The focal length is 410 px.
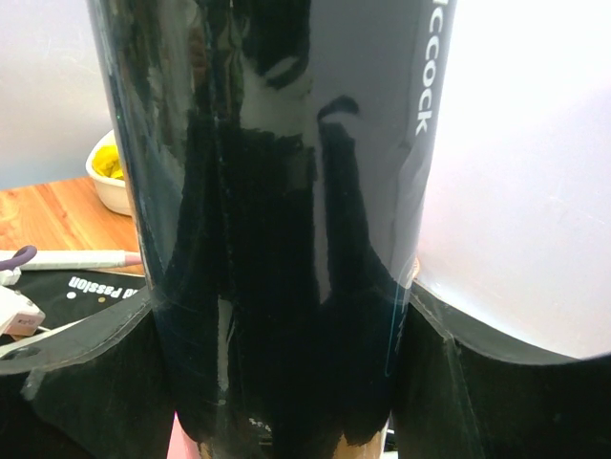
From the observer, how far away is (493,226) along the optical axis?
662 millimetres

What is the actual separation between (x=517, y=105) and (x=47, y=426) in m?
0.672

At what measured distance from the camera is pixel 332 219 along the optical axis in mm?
68

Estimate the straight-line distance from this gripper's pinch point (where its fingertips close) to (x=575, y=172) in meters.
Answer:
0.576

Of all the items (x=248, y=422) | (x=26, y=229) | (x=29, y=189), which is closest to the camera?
(x=248, y=422)

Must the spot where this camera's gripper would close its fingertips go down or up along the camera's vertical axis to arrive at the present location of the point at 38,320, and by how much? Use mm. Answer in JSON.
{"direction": "down", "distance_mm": 74}

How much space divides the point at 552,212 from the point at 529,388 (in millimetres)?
632

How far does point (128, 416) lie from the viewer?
94mm

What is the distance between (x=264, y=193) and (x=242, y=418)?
5.4 cm

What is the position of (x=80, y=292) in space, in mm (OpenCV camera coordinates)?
(-298, 83, 524)

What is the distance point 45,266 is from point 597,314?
0.761 meters

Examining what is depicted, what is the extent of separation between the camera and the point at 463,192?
68.2 cm

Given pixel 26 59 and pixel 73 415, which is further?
pixel 26 59

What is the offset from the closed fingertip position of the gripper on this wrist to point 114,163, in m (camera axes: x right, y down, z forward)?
(-0.310, -0.129, 0.525)

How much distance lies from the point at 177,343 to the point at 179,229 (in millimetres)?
31

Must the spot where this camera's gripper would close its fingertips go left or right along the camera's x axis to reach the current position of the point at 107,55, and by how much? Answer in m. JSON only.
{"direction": "left", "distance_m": 0.018}

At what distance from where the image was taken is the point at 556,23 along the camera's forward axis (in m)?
0.547

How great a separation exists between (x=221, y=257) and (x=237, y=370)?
0.027 metres

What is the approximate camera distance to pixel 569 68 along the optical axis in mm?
550

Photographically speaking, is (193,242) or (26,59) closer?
(193,242)

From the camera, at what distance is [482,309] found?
27.69 inches

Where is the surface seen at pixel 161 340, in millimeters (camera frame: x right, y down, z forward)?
(-35, 27, 97)

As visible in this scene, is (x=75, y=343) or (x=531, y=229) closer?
(x=75, y=343)

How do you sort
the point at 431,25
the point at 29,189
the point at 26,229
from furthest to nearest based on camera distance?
the point at 29,189
the point at 26,229
the point at 431,25

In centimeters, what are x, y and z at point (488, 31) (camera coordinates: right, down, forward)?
(26.5, -28.8, 60.4)

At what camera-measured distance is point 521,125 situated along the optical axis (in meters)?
0.603

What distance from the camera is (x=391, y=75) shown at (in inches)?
2.42
